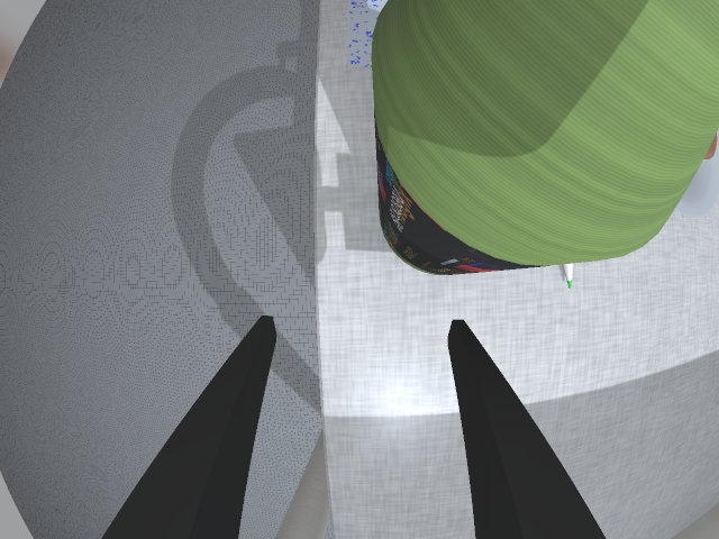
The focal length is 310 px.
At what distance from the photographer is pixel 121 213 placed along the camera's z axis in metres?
1.17

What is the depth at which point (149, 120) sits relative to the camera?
117.8 centimetres

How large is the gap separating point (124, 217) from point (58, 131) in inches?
44.10

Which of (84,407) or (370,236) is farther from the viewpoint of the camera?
(84,407)

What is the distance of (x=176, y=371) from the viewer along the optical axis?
1.12 meters

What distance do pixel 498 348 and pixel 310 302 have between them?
3.152 feet

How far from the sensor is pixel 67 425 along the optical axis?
1172 millimetres

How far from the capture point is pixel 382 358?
0.17 m

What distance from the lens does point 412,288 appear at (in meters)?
0.17

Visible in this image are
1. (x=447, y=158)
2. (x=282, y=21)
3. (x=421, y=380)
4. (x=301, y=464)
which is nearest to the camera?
(x=447, y=158)

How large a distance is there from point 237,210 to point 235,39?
907 mm

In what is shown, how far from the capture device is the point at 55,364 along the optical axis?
118.7 centimetres

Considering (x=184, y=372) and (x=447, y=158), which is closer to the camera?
(x=447, y=158)

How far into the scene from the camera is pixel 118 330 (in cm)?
114.8

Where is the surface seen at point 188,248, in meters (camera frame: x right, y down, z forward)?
(-0.687, -0.083, 1.131)

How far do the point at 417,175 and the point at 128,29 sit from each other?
2514 millimetres

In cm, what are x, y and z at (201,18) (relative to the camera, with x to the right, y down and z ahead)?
(-87.4, -139.0, 119.1)
